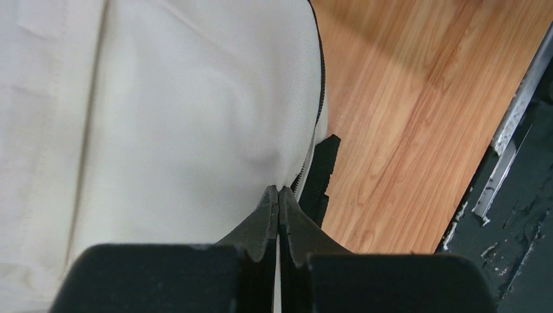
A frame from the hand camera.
How much is the distance from the black strap @ <323, 170> to the point at <100, 207>? (Unit: cm) Roughly is fine. ~16cm
How far is the point at <72, 231> to the point at <57, 29>? (Unit: cm) Roughly is fine. ~13cm
Give the 3D distance separating the point at <362, 162> and the point at <420, 120>. (Unit: cm) Roughly is fine. ~6cm
From the camera's point of view, is the black strap @ <323, 170> more than 9cm away? yes
